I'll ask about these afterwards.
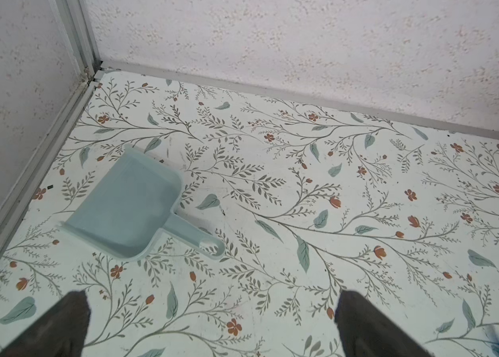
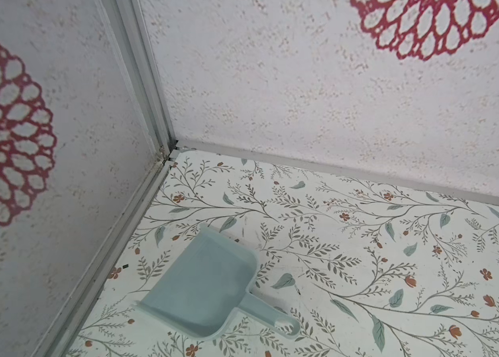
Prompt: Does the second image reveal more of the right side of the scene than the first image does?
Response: no

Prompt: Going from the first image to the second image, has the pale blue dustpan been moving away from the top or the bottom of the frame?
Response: the top

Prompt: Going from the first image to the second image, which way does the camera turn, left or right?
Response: left

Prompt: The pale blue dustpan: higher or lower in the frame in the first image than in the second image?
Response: higher

